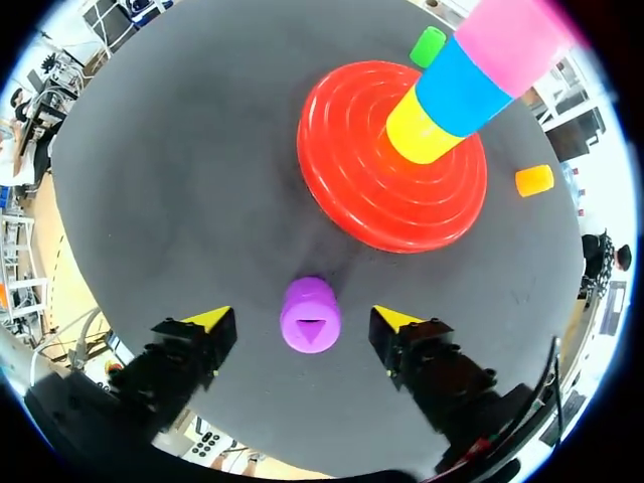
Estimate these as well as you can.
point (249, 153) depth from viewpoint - 6.0 inches.
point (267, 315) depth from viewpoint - 5.9 inches.
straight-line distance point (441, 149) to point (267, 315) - 6.5 inches.
